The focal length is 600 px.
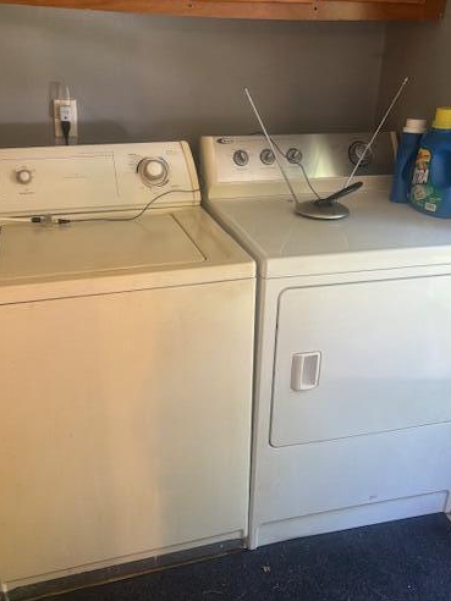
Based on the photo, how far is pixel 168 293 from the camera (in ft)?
4.44

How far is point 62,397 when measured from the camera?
1.37 meters

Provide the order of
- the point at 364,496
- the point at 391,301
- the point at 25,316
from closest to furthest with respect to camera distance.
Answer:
the point at 25,316, the point at 391,301, the point at 364,496

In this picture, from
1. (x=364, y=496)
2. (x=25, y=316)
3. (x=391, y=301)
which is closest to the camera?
(x=25, y=316)

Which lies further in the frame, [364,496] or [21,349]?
[364,496]

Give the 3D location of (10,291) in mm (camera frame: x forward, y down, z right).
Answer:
(1245, -19, -454)

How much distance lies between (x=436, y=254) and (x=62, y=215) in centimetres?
103

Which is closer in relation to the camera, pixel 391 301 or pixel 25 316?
pixel 25 316

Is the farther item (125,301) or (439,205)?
(439,205)

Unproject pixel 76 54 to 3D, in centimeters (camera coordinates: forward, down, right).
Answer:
(185, -77, -47)

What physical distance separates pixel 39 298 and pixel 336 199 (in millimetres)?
958

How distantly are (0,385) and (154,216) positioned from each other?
2.24ft

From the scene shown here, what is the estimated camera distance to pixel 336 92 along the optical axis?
216cm

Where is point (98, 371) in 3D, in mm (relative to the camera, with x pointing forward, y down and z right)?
(1375, 166, -295)

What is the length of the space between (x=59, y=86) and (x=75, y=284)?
89 centimetres

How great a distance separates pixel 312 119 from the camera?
2.17 m

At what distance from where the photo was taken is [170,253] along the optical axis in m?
1.46

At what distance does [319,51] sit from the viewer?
2.09 m

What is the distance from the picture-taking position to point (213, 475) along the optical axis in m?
1.60

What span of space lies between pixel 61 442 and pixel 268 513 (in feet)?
2.14

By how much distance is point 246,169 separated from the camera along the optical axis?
1876 millimetres

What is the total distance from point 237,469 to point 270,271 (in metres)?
0.58

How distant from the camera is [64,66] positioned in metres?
1.85
